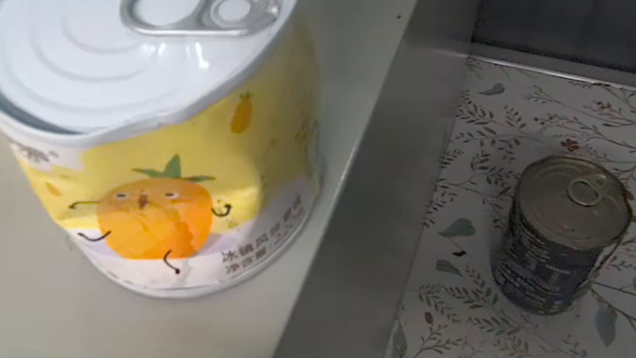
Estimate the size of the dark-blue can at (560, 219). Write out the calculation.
Real span: about 12.1 cm
Opposite edges: (508, 298), (597, 164)
Span in the image = sqrt((597 - 508)^2 + (298 - 164)^2) = 161 px
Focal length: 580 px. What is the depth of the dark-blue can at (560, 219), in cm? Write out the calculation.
Distance from the camera = focal length * real span / span in the image = 580 * 12.1 / 161 = 43.6 cm
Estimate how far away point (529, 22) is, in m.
0.63
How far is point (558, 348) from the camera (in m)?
0.46
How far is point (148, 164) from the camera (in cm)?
11.1
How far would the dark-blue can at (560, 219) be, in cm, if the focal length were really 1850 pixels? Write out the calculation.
Distance from the camera = focal length * real span / span in the image = 1850 * 12.1 / 161 = 139.0 cm
